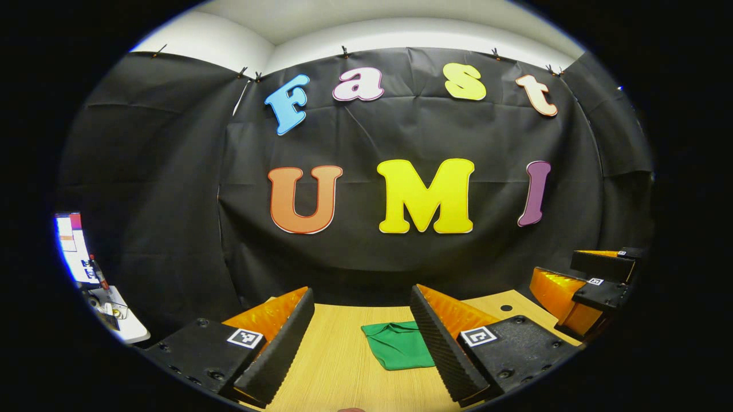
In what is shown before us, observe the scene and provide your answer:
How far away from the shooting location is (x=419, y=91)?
1.797 feet

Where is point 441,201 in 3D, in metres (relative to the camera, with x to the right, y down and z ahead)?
(0.262, -0.028, 0.585)

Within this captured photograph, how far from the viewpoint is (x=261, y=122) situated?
643mm

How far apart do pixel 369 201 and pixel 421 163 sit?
0.761 ft

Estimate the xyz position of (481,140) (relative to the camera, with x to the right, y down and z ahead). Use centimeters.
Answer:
(43.4, -29.0, 54.1)

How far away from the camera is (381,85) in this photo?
0.575 metres

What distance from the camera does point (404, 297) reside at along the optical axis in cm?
63.8

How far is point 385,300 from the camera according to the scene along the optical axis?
642 mm

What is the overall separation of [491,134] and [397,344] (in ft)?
2.874

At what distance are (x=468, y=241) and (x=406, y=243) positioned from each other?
0.778 ft

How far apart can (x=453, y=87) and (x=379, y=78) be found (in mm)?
299

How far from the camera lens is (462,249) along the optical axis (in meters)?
0.598

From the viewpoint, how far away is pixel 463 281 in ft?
2.003

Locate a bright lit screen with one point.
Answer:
(72, 245)

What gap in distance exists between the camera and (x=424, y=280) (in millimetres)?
626
